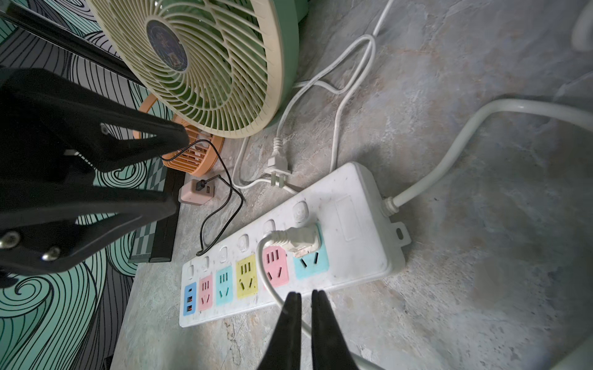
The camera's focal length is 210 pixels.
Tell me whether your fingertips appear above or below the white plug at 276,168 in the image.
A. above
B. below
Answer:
B
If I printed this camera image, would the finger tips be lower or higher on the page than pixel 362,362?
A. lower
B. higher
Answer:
B
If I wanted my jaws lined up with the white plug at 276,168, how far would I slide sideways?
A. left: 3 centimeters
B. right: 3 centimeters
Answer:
A
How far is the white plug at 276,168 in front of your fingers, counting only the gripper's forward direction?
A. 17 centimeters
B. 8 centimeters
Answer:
A
